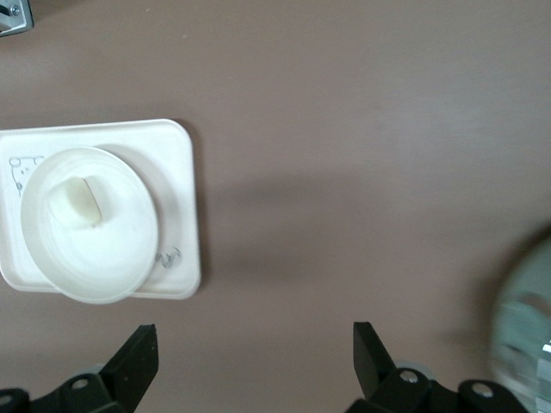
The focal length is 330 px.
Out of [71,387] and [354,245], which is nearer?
[71,387]

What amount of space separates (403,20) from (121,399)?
1.244ft

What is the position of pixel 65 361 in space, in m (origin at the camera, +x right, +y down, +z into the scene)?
(-0.309, 0.224, 0.480)

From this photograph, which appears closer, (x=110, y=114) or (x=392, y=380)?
(x=392, y=380)

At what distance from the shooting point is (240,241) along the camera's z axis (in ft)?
1.31

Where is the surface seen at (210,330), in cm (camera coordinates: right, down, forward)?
(-8.6, 15.7, 42.5)

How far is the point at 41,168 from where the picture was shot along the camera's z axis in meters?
0.41

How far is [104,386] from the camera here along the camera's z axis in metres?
0.11

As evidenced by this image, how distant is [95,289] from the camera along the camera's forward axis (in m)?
0.44

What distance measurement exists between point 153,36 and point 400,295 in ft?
1.34

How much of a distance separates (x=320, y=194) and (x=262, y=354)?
214 mm

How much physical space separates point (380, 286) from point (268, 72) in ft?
0.88

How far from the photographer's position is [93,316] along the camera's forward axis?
1.500ft

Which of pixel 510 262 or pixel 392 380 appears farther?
pixel 510 262

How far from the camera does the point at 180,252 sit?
16.16 inches

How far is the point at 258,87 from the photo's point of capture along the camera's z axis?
0.37 meters

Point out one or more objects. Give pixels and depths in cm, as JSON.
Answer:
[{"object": "tray", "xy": [185, 171], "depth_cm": 39.4}]

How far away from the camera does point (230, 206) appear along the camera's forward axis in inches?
15.55
